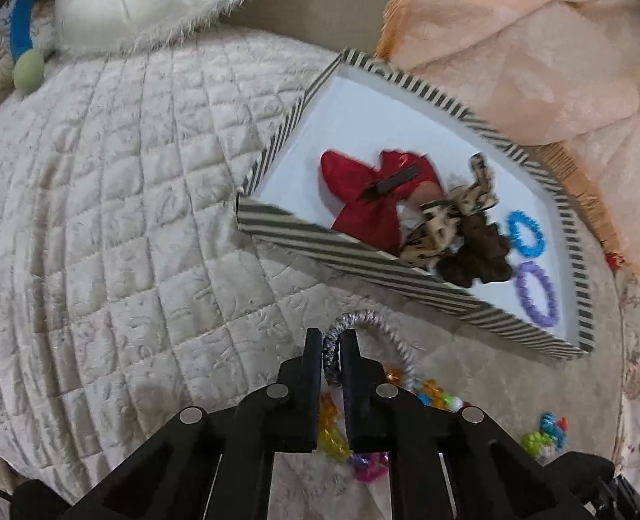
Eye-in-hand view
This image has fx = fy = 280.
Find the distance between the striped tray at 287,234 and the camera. 14.1 cm
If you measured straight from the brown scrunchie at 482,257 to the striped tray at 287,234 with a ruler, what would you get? 11.1 cm
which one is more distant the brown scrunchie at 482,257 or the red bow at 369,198 the red bow
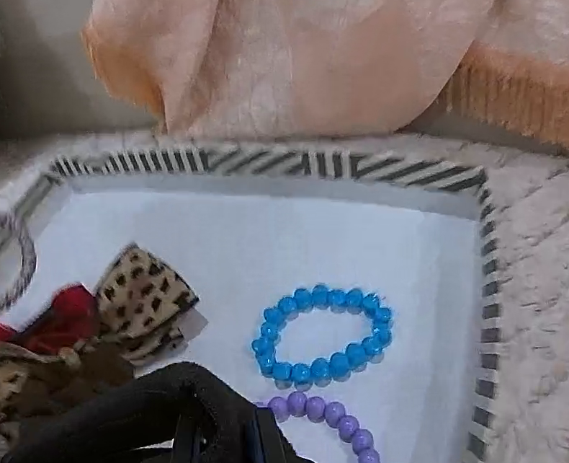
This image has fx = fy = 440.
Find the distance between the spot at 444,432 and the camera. 17.1 cm
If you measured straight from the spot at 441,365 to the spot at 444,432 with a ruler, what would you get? 3.4 cm
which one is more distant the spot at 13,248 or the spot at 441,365 the spot at 13,248
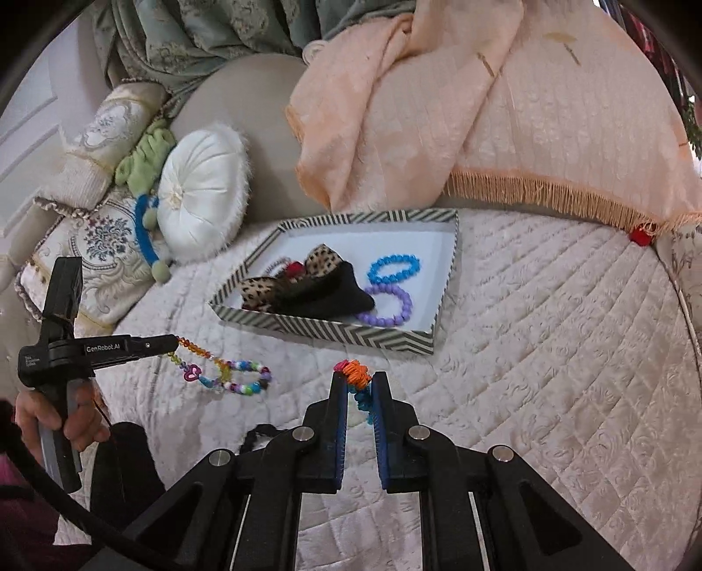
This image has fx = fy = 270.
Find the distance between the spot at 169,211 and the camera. 59.3 cm
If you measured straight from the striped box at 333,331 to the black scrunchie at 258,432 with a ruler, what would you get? 12.6 cm
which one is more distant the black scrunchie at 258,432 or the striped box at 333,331 the striped box
